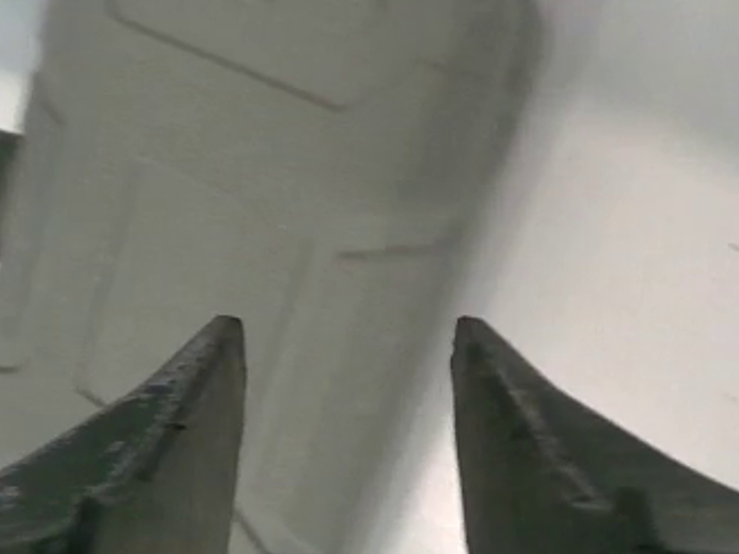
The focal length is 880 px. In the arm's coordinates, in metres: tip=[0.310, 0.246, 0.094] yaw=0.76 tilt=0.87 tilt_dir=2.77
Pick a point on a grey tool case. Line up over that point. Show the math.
Grey tool case: pixel (275, 93)
Where the gripper would land: (468, 274)
Error right in the picture ≈ -0.036 m
Error up in the picture ≈ 0.042 m
Picture right, in the arm's axes = (cos(yaw), sin(yaw)) = (cos(0.76), sin(0.76)) = (0.725, 0.689)
Picture up, in the arm's axes = (-sin(yaw), cos(yaw)) = (-0.689, 0.725)
Move = error right * picture right + error up * picture up = -0.036 * (0.725, 0.689) + 0.042 * (-0.689, 0.725) = (-0.055, 0.006) m
New position = tip + move = (0.310, 0.246) + (-0.055, 0.006) = (0.255, 0.252) m
Length of the move = sqrt((-0.055)^2 + 0.006^2) = 0.055 m
Lined up to begin with (within 0.02 m)? 0.055 >= 0.02, so no
